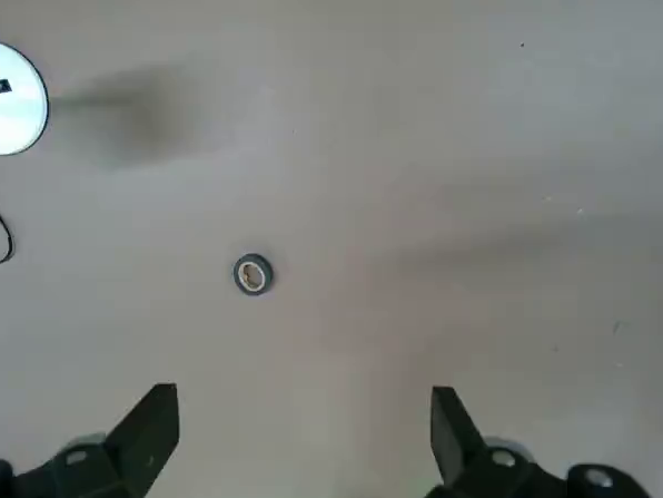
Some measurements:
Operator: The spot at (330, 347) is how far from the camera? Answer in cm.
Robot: The depth is 61.0 centimeters.
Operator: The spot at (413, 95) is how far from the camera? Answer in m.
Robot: 0.539 meters, roughly.
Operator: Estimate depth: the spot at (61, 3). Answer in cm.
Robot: 53.1 centimeters or so.
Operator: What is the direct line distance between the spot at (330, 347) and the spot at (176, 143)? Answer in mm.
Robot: Around 345 millimeters.
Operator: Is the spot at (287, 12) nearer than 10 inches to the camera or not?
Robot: No
